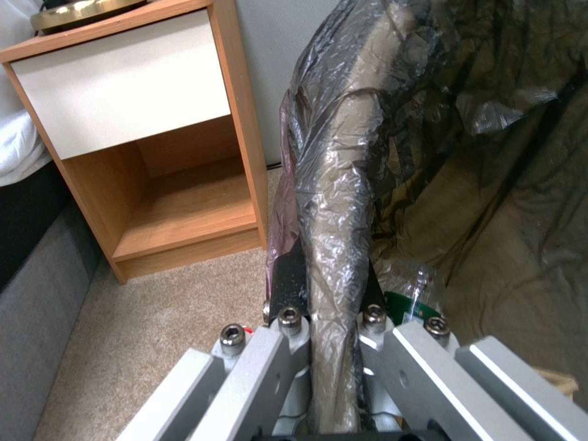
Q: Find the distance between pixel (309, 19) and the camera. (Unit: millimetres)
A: 774
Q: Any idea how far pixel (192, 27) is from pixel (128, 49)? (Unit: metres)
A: 0.11
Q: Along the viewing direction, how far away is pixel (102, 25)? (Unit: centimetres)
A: 47
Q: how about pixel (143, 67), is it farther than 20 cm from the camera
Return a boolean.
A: true
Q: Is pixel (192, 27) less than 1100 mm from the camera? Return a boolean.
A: true
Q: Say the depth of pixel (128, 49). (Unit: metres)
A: 0.49
